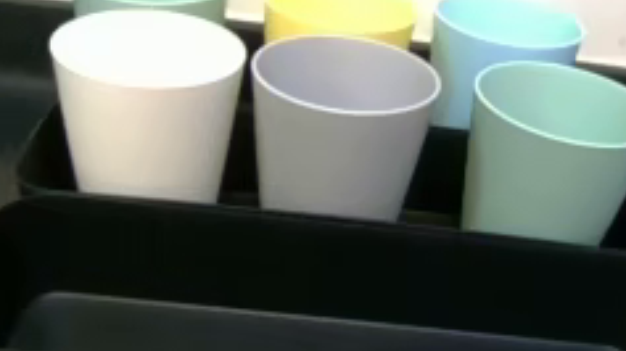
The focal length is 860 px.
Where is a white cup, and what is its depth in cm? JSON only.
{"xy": [149, 91], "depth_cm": 31.4}
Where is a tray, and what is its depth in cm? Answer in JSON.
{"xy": [157, 323], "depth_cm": 33.7}
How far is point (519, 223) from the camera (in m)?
0.344
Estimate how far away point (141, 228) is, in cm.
32.6
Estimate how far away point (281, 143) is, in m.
0.333
